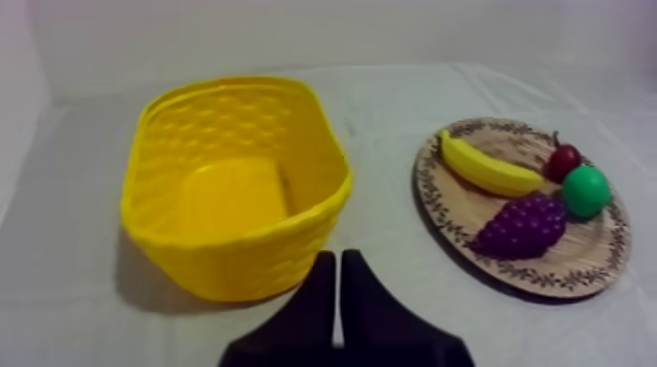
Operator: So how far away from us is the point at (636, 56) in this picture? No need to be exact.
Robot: 843 mm
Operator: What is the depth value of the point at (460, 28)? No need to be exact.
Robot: 700 mm
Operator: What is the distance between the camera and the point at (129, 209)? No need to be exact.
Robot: 271 mm
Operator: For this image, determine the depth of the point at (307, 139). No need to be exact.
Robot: 408 mm
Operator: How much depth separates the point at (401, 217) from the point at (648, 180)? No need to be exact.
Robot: 75 mm
